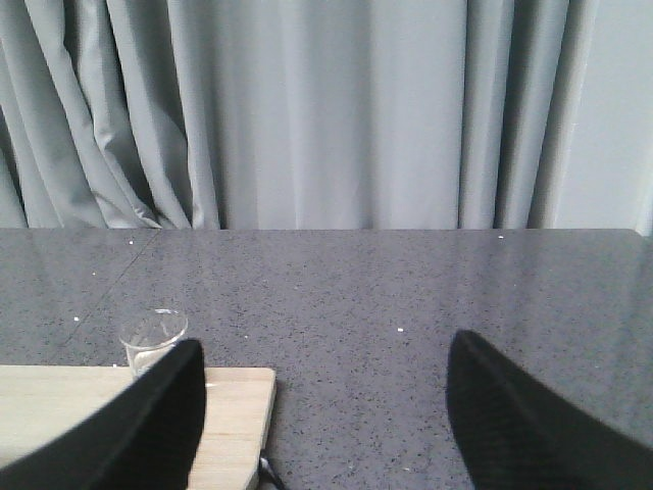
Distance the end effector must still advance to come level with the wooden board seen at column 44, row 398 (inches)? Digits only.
9.1
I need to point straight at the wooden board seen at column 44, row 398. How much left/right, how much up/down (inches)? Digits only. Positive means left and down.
8.8, 7.5
